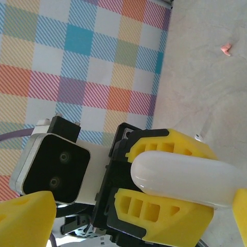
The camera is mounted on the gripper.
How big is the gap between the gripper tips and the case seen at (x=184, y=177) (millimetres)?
approx. 22 mm
